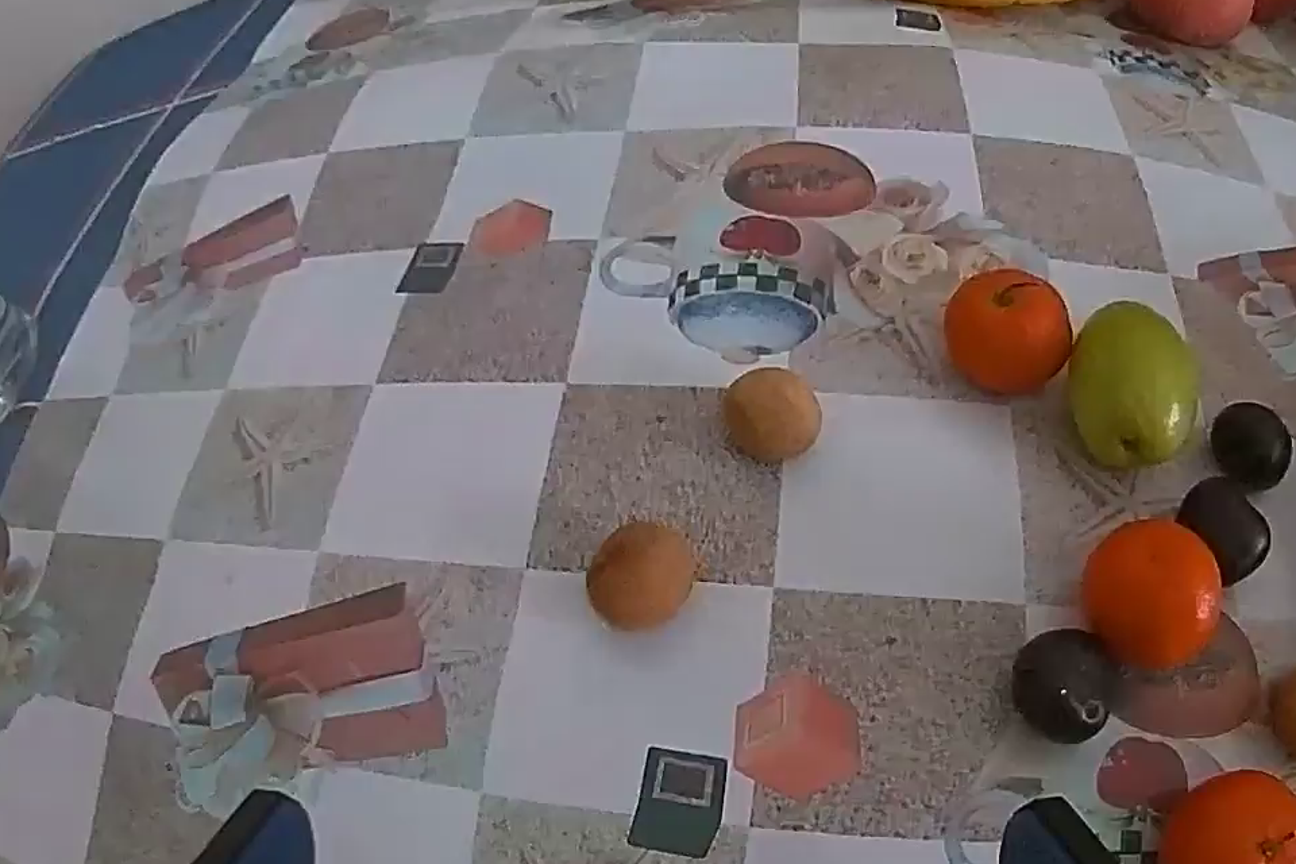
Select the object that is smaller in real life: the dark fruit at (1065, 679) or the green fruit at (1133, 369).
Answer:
The dark fruit
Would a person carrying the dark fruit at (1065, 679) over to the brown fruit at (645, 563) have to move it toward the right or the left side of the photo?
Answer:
Left
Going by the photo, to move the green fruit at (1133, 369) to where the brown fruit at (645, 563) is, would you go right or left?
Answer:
Left
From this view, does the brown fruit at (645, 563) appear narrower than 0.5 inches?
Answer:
No
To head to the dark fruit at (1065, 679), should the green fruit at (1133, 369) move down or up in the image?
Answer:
Down
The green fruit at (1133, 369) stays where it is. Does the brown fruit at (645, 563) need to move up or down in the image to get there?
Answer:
Up
